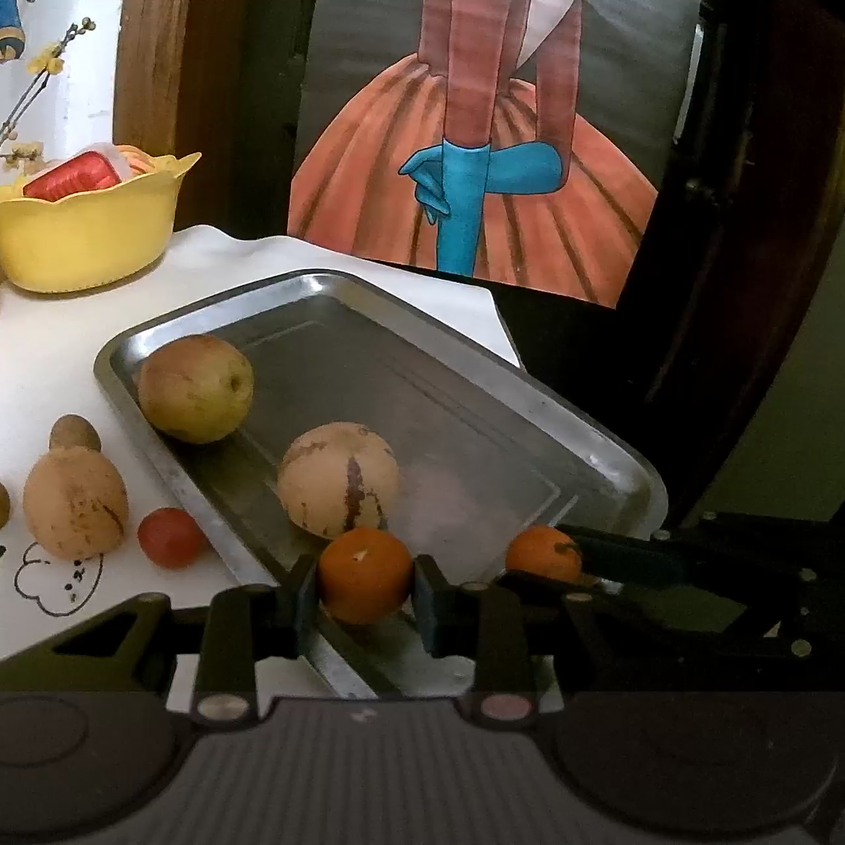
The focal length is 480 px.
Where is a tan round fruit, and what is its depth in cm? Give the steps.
Location: (340, 473)
Endpoints: (277, 491), (398, 466)
Size in the image = sqrt((398 - 277)**2 + (491 - 466)**2) = 124 px
True size ~ 4.8 cm
Depth = focal length * true size / size in the image = 480 * 4.8 / 124 = 18.6 cm
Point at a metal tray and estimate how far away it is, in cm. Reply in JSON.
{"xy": [495, 455], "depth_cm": 24.7}
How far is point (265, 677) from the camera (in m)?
0.15
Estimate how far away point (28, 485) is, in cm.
15.3
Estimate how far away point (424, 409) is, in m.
0.27
